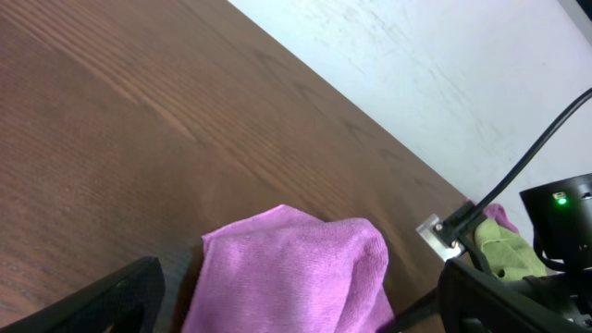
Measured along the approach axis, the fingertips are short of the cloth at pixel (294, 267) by 4 inches.
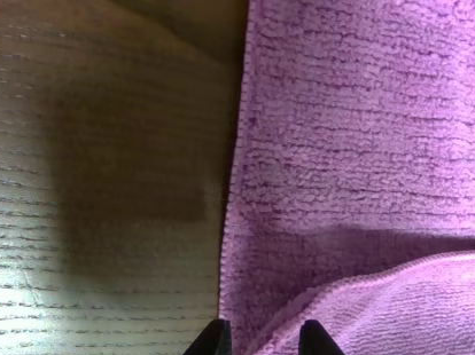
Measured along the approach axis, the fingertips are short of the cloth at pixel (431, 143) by 3 inches.
